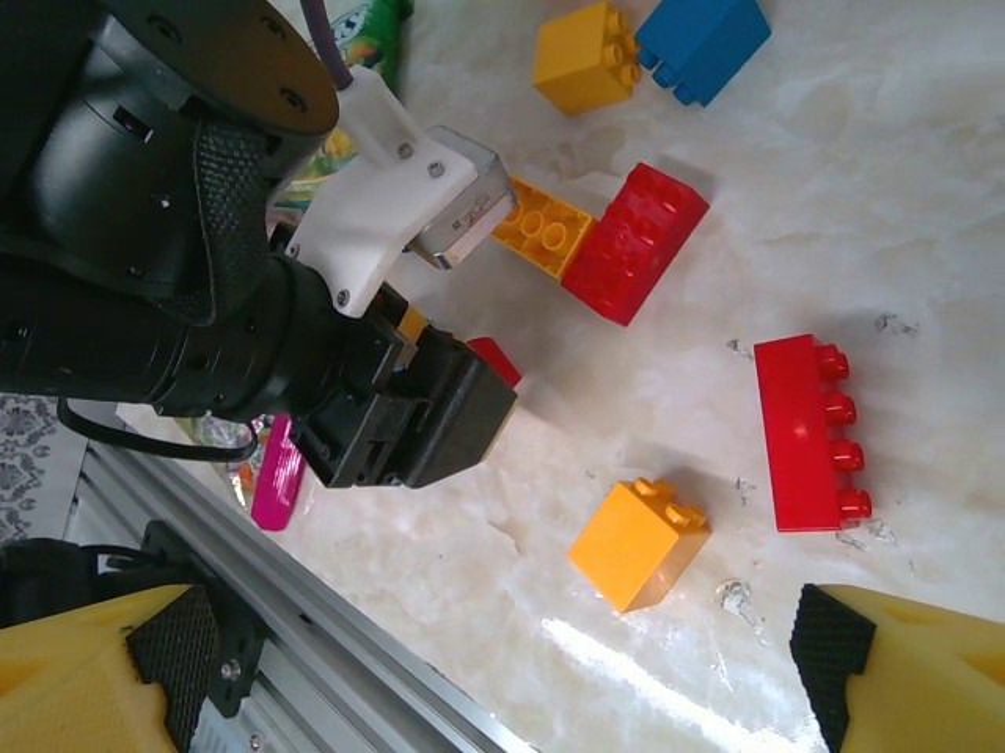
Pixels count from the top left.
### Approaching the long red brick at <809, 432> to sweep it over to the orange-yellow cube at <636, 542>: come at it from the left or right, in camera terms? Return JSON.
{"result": "right"}

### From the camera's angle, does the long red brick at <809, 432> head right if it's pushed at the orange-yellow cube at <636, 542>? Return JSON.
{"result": "no"}

